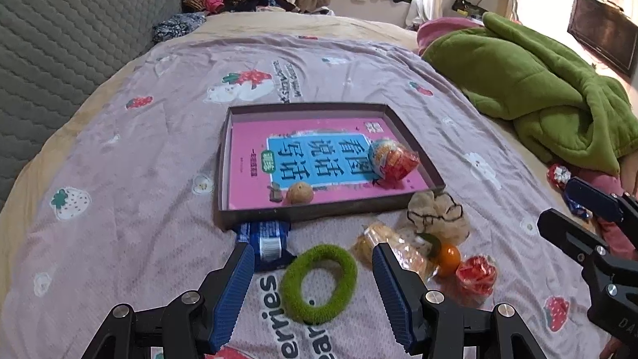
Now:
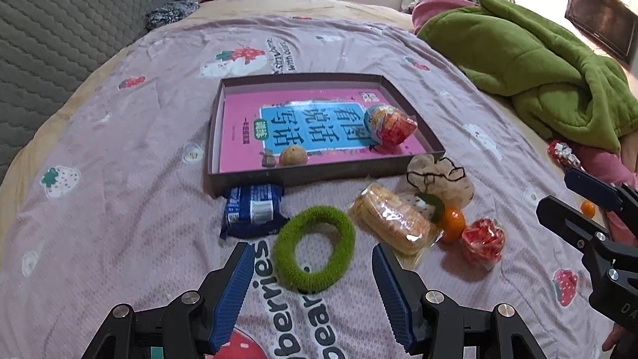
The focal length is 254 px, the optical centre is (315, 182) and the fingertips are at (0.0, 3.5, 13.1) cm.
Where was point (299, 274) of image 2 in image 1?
[305, 308]
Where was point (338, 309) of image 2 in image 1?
[339, 339]
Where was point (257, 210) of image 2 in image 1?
[266, 247]
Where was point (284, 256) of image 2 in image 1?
[291, 291]
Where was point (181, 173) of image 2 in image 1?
[191, 205]
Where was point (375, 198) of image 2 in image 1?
[376, 238]
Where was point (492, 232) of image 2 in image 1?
[485, 269]
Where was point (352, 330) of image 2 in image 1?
[352, 358]
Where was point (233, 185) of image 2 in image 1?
[242, 220]
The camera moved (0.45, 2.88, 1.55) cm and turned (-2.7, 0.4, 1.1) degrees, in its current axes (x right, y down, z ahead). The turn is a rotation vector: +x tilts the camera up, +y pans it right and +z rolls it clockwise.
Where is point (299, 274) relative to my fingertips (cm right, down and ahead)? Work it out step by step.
In image 1: (305, 308)
Lens distortion: too large to triangulate
Depth: about 19.8 cm
Right of the camera: about -1.4 cm
Down from the camera: about 7.6 cm
From the fingertips = (right, down, depth) - fingertips = (-1.4, 7.6, 19.8) - (0.0, 3.5, 13.1) = (-1.4, 4.1, 6.7) cm
If I closed now, would that point be between the fingertips? no
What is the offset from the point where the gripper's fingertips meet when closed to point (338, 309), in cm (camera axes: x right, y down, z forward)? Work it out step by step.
In image 1: (339, 339)
Lens distortion: too large to triangulate
Depth: about 18.8 cm
Right of the camera: about 1.8 cm
Down from the camera: about 10.3 cm
From the fingertips = (right, down, depth) - fingertips = (1.8, 10.3, 18.8) - (0.0, 3.5, 13.1) = (1.8, 6.8, 5.7) cm
If I closed now, would that point be between the fingertips? no
